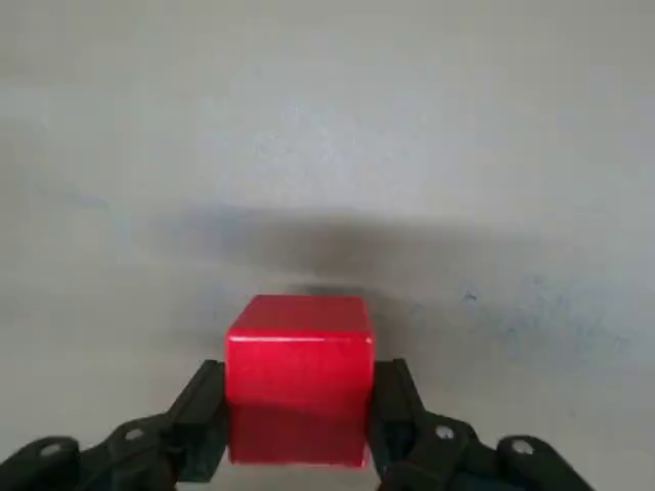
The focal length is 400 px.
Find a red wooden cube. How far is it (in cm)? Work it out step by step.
Pixel: (299, 376)
Endpoints: (224, 377), (373, 382)
Size in pixels = sqrt((373 - 224)^2 + (382 - 377)^2) = 149 px
Actual size: about 4.5 cm
Depth = focal length * actual size / size in pixels = 400 * 4.5 / 149 = 12.1 cm
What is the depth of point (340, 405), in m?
0.122
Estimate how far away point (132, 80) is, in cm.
21.9
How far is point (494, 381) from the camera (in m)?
0.235
